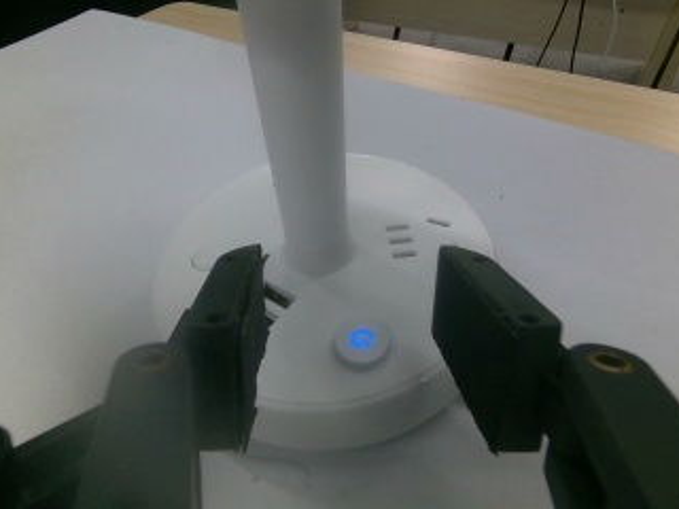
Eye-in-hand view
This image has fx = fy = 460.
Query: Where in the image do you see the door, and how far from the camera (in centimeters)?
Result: I don't see the door anywhere in the frame.
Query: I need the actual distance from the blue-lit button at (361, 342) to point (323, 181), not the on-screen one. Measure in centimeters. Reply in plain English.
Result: They're about 4.5 cm apart.
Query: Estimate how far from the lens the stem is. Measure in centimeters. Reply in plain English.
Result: Roughly 11.2 cm from the viewpoint.
